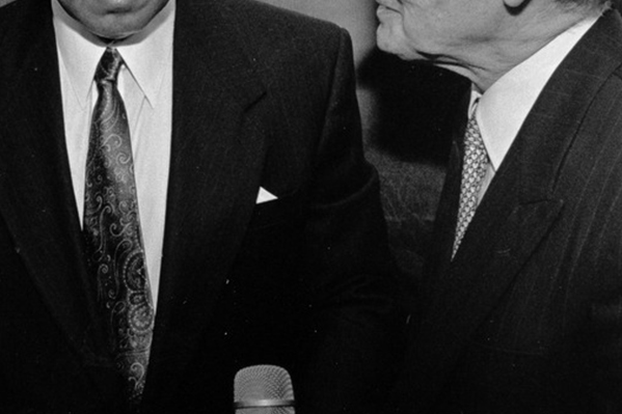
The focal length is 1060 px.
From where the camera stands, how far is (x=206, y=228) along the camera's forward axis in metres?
2.05

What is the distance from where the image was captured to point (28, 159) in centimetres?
204

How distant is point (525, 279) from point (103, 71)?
0.91 m

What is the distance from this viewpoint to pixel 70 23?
210 cm

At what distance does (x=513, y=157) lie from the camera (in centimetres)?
176

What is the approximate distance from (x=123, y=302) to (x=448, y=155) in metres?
0.97

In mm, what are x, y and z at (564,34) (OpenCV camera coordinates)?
(406, -282, 1784)

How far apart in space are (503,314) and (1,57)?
1.09m

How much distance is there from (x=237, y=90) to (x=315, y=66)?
16cm

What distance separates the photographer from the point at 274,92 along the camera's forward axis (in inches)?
82.2

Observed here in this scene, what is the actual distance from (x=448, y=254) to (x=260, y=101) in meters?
0.46

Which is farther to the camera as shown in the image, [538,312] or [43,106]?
[43,106]

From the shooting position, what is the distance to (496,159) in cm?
186

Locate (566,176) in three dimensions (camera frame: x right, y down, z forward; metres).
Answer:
(0.38, -0.05, 1.69)

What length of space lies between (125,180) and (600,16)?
0.92 meters

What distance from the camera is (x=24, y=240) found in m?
2.01

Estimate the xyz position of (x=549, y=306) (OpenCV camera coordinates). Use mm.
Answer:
(356, 147, 1706)

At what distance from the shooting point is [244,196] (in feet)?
6.75

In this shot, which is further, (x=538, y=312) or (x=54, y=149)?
(x=54, y=149)

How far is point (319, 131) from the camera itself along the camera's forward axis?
2.10 metres
